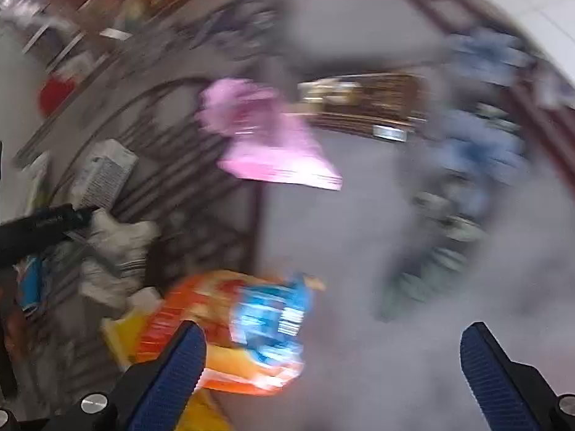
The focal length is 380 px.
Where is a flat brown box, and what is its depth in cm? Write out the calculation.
Pixel: (362, 103)
Endpoints: (300, 106), (423, 106)
Span in the image = 423 - 300 = 123 px
True span ~ 8.5 cm
Depth = focal length * true span / span in the image = 380 * 8.5 / 123 = 26.3 cm
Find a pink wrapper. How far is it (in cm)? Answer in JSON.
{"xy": [265, 140], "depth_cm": 24.7}
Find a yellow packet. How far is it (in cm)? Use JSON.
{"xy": [197, 418], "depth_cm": 21.2}
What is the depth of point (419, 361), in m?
0.199
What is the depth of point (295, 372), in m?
0.226
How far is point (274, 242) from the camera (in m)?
0.266
